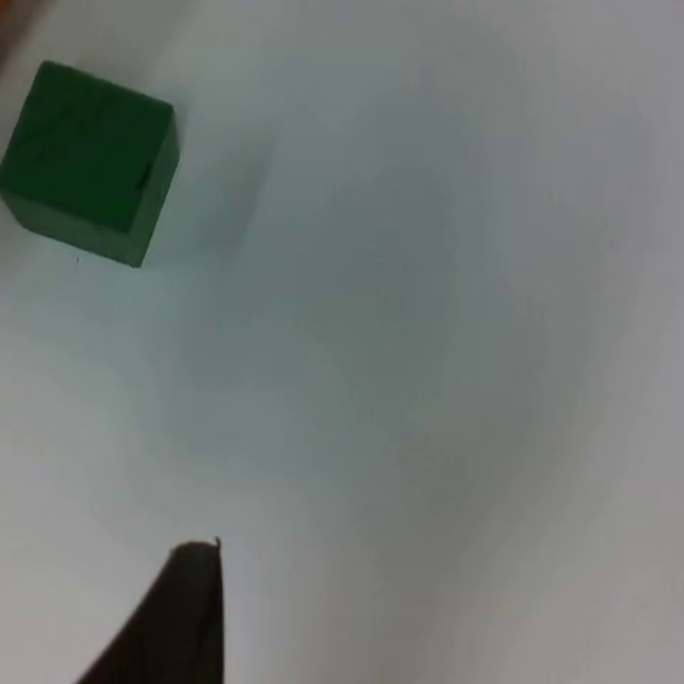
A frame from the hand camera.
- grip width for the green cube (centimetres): 6.3
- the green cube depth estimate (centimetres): 29.9
